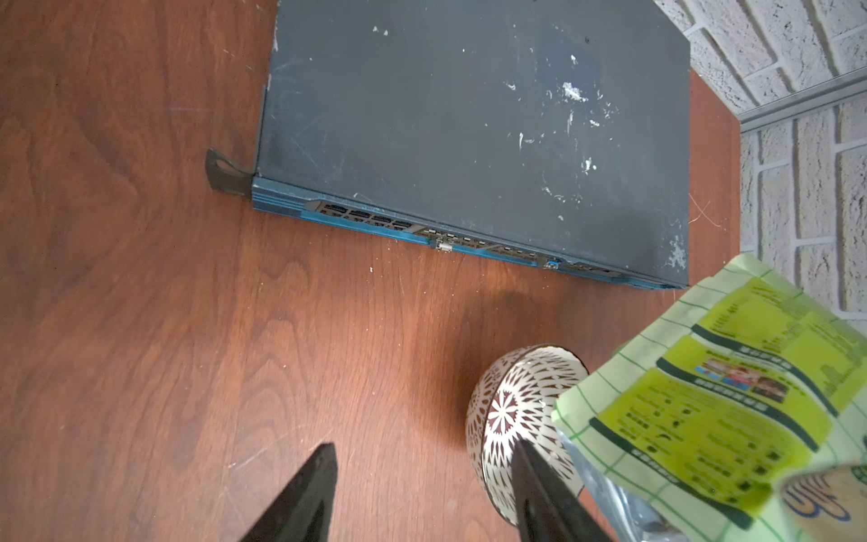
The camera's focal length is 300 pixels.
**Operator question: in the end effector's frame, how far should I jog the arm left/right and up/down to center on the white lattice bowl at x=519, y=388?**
It's 7.4cm to the right and 9.6cm down in the gripper's frame.

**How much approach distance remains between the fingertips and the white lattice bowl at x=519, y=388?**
About 11.9cm along the axis.

